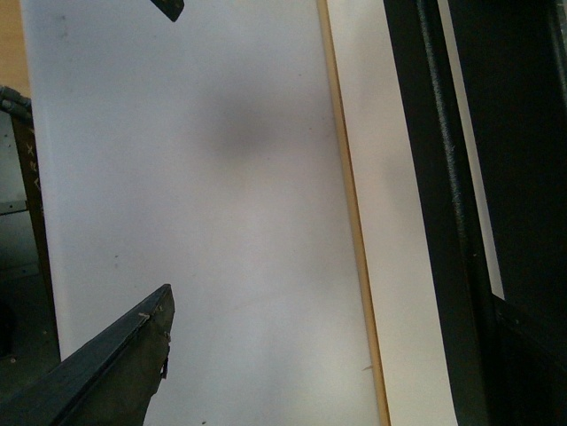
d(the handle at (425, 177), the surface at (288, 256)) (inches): 6.1
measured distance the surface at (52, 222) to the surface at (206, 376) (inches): 5.1
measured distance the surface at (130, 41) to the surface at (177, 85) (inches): 1.6
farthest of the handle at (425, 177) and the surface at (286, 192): surface at (286, 192)
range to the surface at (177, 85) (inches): 9.0
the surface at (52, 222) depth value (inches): 7.9
